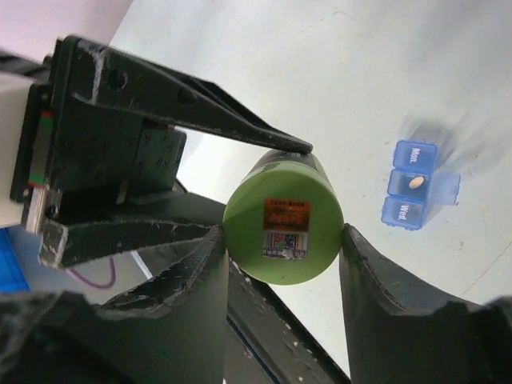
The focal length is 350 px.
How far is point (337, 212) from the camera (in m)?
0.131
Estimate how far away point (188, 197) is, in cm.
21.3
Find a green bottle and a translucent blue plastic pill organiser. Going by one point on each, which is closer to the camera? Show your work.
Green bottle: pixel (282, 218), depth ≈ 13.2 cm
Translucent blue plastic pill organiser: pixel (422, 188), depth ≈ 33.3 cm
Compare the depths: 13.2 < 33.3
Answer: green bottle
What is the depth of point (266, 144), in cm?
18.8
